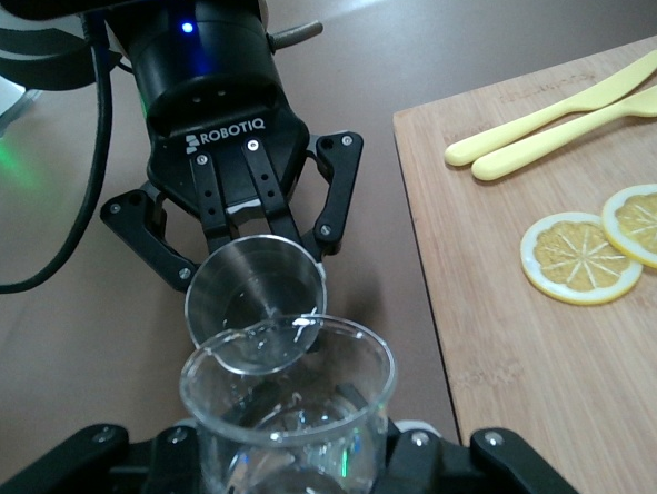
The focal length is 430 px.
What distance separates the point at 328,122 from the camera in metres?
0.417

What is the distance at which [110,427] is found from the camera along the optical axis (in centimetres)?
10.6

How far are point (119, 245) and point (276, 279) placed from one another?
0.290 meters

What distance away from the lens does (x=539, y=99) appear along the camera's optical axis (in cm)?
31.6

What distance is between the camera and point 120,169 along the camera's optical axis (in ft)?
1.639

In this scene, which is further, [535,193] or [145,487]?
[535,193]

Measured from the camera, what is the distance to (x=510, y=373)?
0.665 ft

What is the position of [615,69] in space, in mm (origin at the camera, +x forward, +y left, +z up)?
(310, -213, 132)

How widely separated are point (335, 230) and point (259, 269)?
0.122 feet

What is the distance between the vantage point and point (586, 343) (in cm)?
20.0

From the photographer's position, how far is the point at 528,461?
0.313 ft

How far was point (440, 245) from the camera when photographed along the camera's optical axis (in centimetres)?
26.2

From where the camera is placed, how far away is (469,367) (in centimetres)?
21.1

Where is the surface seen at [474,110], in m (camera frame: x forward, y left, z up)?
(0.332, -0.114, 0.107)

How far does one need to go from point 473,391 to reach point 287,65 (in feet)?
1.476

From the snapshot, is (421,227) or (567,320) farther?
(421,227)

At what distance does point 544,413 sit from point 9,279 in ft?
1.581

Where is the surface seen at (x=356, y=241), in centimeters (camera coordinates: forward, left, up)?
(31.0, -2.0, 0.4)

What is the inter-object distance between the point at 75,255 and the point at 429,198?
34.2 centimetres

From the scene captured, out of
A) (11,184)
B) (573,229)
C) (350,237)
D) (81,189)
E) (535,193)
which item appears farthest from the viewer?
(11,184)

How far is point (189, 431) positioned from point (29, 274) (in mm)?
407

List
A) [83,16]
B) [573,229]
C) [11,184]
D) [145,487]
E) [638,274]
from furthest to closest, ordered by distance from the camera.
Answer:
[11,184], [573,229], [638,274], [83,16], [145,487]

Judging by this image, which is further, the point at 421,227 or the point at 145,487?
the point at 421,227
